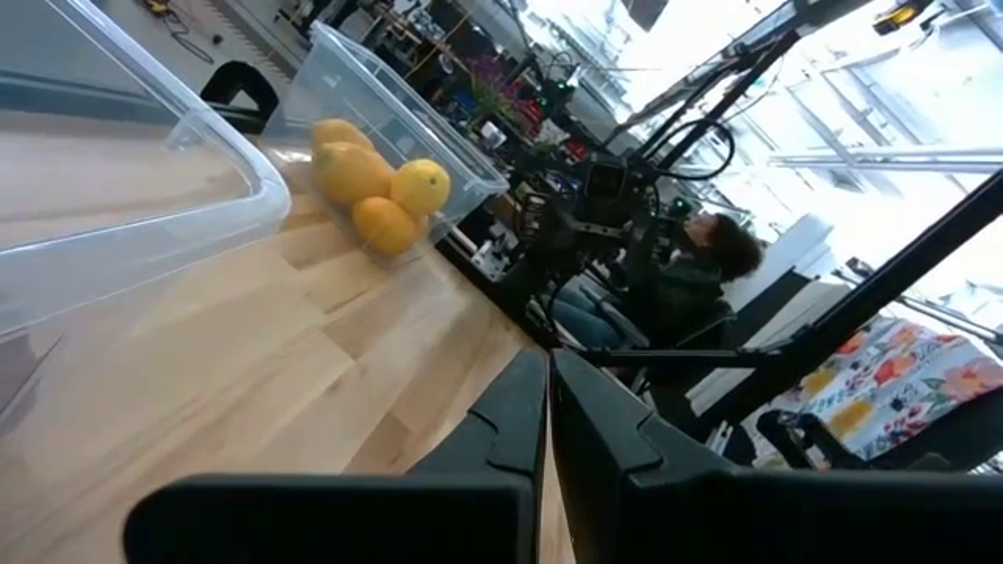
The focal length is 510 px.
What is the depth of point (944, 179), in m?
3.669
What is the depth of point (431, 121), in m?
0.673
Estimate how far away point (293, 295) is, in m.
0.399
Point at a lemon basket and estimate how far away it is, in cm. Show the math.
Location: (361, 143)
Endpoints: (292, 83), (449, 229)
Size in the image = sqrt((449 - 292)^2 + (229 - 83)^2) = 214 px
True size ≈ 22.5 cm
Depth = focal length * true size / size in the image = 510 * 22.5 / 214 = 53.6 cm
